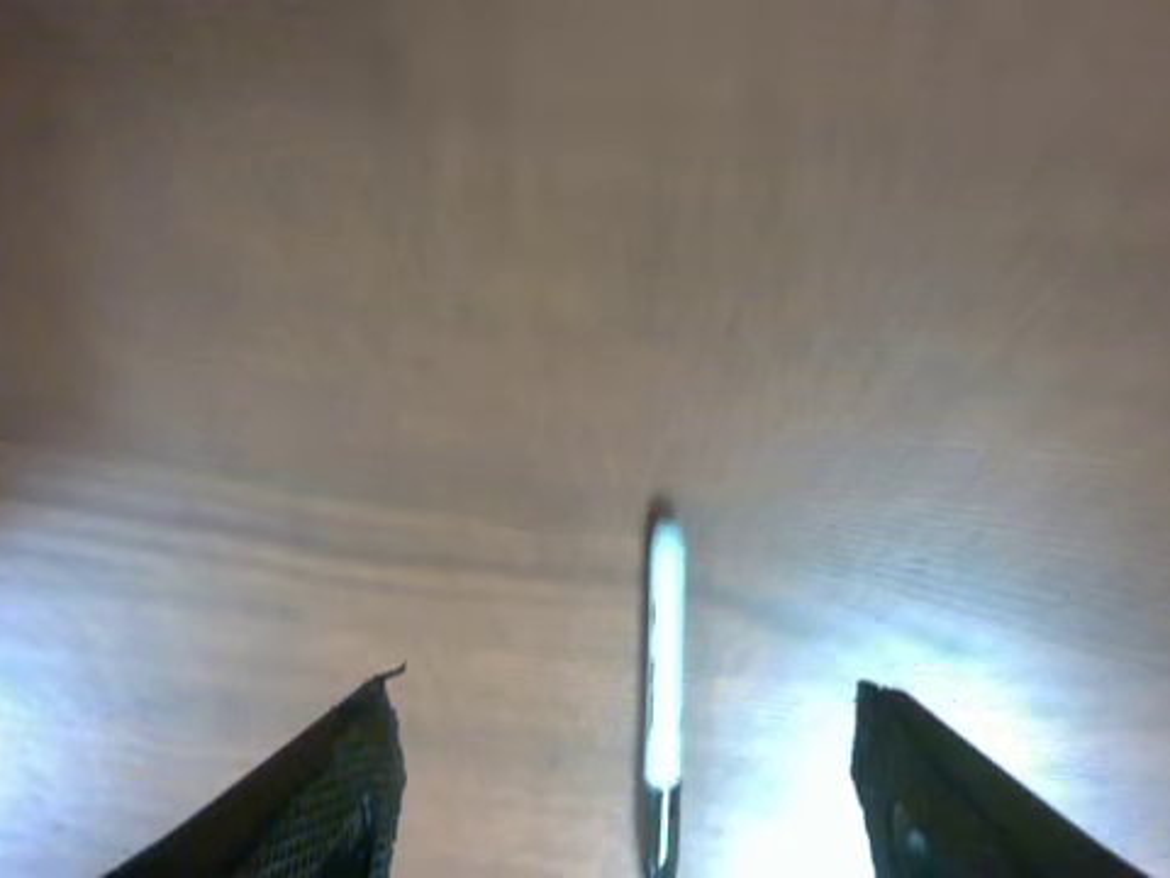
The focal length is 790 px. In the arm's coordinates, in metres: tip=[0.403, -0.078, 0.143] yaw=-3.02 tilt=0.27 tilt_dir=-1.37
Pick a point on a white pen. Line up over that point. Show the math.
White pen: pixel (666, 540)
Going straight down, the gripper lands at: (647, 469)
Error right in the picture ≈ 0.007 m
Error up in the picture ≈ -0.021 m
Picture right, in the arm's axes = (cos(yaw), sin(yaw)) = (cos(-3.02), sin(-3.02)) = (-0.993, -0.121)
Picture up, in the arm's axes = (-sin(yaw), cos(yaw)) = (0.121, -0.993)
Move = error right * picture right + error up * picture up = 0.007 * (-0.993, -0.121) + (-0.021) * (0.121, -0.993) = (-0.009, 0.020) m
Goal = tip + move = (0.403, -0.078) + (-0.009, 0.020) = (0.394, -0.058) m
Length of the move = sqrt((-0.009)^2 + 0.020^2) = 0.022 m
Lined up before the move (within 0.02 m)? 0.022 >= 0.02, so no
